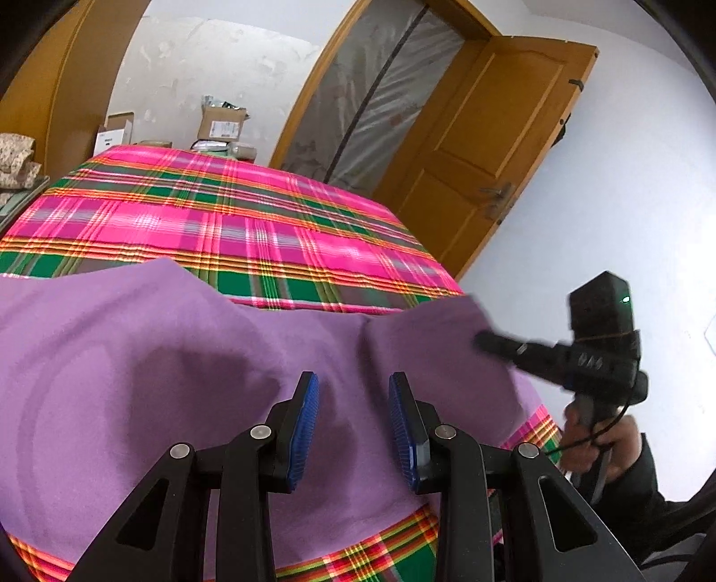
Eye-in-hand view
Along the viewing direction, how far away is the point at [568, 196]?
(A) 2500mm
(B) 1533mm
(C) 940mm
Answer: C
Along the viewing direction, how far away is the point at [379, 227]?
(A) 587mm
(B) 1657mm
(C) 986mm
Answer: A
Along the viewing direction, how far away is the purple garment located at [156, 358]?
(A) 230mm
(B) 142mm
Answer: B
Along the viewing direction, how far away is the open wooden door located at [492, 148]?
(A) 1022mm
(B) 586mm
Answer: A
Along the viewing direction, how far away is the point at [390, 222]?
(A) 224mm
(B) 654mm
(C) 131mm
(D) 383mm
Answer: B
Along the viewing direction, how far away is the point at [243, 243]?
(A) 571mm
(B) 310mm
(C) 92mm
(D) 169mm
Answer: B
does the point at [143, 266] exceed 260mm in distance from the camera
(A) Yes
(B) No
Answer: B
